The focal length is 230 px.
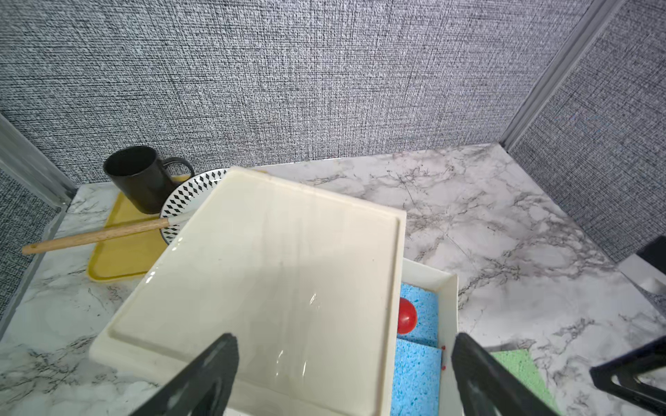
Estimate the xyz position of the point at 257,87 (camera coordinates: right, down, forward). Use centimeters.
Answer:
(-16.9, -23.8, 47.5)

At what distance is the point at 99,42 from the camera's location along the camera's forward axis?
1.211 ft

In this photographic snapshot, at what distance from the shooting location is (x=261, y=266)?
0.191 m

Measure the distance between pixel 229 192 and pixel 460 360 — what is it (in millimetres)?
223

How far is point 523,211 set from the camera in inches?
22.43

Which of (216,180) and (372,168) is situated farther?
(372,168)

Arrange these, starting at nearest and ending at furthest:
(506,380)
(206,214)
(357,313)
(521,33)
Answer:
(506,380)
(357,313)
(206,214)
(521,33)

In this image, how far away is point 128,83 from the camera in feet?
1.360

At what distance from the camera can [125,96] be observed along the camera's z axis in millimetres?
428

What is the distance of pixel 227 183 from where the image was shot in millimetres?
235

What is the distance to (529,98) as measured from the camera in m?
0.654

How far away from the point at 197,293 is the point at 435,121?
660 mm

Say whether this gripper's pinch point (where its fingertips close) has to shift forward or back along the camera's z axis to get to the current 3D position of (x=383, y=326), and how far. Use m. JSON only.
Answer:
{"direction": "forward", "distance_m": 0.080}

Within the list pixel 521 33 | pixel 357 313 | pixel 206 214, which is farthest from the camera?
pixel 521 33

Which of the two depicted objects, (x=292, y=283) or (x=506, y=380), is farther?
(x=292, y=283)

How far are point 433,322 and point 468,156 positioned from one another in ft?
1.738

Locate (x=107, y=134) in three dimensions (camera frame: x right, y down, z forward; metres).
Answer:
(-0.464, -0.145, 0.463)

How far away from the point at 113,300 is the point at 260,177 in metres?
0.338

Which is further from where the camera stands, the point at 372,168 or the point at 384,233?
the point at 372,168

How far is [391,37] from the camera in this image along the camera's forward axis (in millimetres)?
468

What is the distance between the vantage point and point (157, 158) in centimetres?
41.8

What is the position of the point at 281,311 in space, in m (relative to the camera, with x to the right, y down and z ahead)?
(-0.043, 0.069, 0.173)

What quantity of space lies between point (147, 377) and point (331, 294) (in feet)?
0.415

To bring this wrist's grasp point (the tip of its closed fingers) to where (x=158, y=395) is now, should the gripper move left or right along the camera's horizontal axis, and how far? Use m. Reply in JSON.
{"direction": "left", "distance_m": 0.049}

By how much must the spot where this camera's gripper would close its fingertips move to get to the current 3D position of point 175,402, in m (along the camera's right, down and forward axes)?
(-0.045, -0.002, -0.032)

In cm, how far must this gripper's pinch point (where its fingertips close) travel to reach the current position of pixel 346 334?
8.0

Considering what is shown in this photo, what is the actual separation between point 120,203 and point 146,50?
0.894 ft
